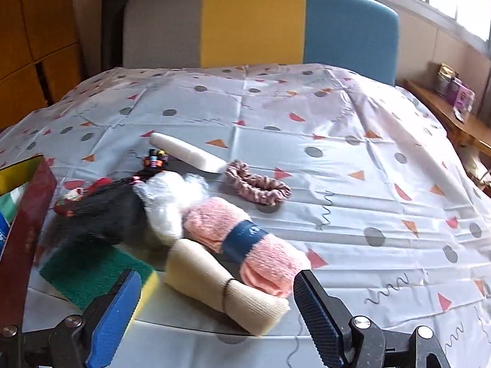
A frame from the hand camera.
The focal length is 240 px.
Imagine walking toward the camera from a point far beyond both objects along its line of sight. Which would you reach first, the white bar or the green-and-yellow scrub sponge?
Answer: the white bar
If the green-and-yellow scrub sponge gets towed away from the middle of the image, which side goes last, left or right?
Answer: right
If this photo were flipped horizontally, which side of the pink scrunchie would the white bar appear on, left or right?
Answer: right
With only the camera's flash as light, would the pink scrunchie receive less flash light than the green-and-yellow scrub sponge?
Answer: yes
In 'from the camera, the white bar is on the ___ of the pink scrunchie', which option is correct, right or left?
Answer: left
If this photo were printed on thin paper and viewed from the back against a light, which side would the green-and-yellow scrub sponge be on, right or left?
Answer: right
